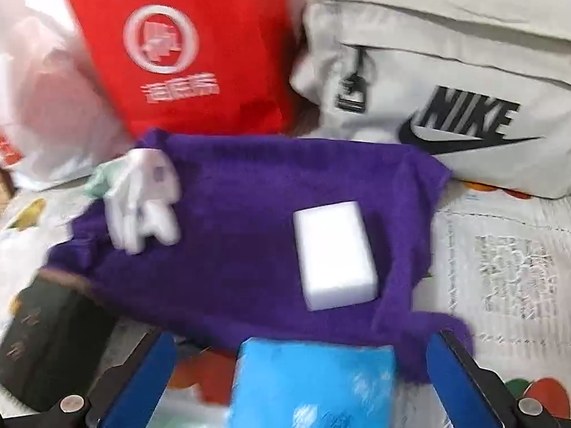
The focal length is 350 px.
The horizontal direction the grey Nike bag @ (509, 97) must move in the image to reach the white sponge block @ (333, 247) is left.
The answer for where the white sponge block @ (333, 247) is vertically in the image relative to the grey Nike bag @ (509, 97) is down.
